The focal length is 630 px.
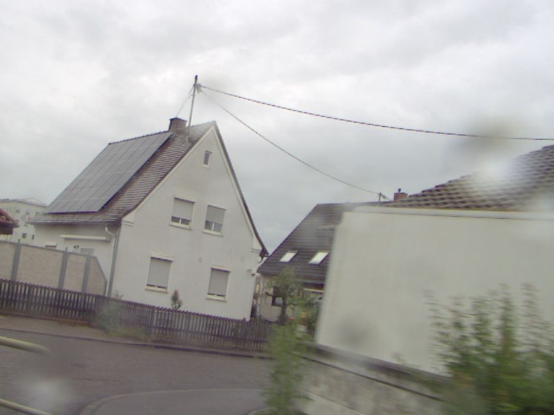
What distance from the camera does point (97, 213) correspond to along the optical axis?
1038 inches

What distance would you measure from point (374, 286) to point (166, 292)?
20.5 metres

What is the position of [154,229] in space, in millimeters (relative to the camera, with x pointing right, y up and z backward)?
(-4972, -829, -25388)

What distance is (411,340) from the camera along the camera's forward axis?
5.74 meters

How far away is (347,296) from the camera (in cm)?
638

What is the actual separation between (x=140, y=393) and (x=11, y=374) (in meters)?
1.89

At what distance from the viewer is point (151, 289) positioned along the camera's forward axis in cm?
2532

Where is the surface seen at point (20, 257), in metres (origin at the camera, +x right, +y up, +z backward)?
(-9.32, -1.67, -21.81)

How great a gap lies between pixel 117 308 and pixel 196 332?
2847mm

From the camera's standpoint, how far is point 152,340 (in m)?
18.8

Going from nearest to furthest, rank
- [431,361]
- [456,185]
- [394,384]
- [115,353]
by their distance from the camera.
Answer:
[394,384]
[431,361]
[456,185]
[115,353]

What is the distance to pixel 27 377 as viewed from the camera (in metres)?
8.25

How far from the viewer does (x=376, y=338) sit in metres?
6.02

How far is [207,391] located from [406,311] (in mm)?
5662

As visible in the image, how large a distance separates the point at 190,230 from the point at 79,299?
6.75 meters

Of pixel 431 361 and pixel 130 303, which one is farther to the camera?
pixel 130 303

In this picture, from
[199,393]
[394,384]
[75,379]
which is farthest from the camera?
[199,393]

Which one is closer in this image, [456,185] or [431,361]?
[431,361]

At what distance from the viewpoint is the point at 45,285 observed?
73.7ft

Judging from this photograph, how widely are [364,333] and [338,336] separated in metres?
0.31

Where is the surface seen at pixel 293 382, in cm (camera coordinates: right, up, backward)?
(14, -141, -527)

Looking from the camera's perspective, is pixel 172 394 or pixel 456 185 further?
pixel 456 185

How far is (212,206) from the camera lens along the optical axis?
27444mm
